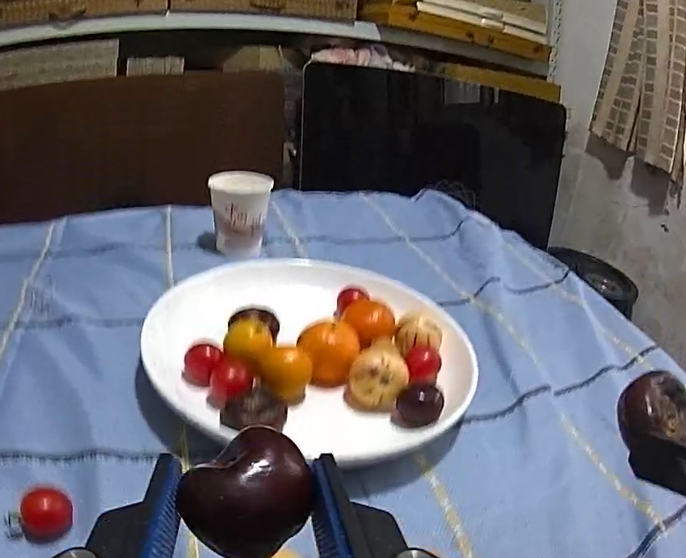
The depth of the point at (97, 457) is 0.3 metres.
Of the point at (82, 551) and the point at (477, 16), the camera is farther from the point at (477, 16).
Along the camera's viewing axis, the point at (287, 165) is 1.4 metres out.
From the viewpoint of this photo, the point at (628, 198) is 1.5 metres away.
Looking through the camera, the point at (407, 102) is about 1.4 metres away.
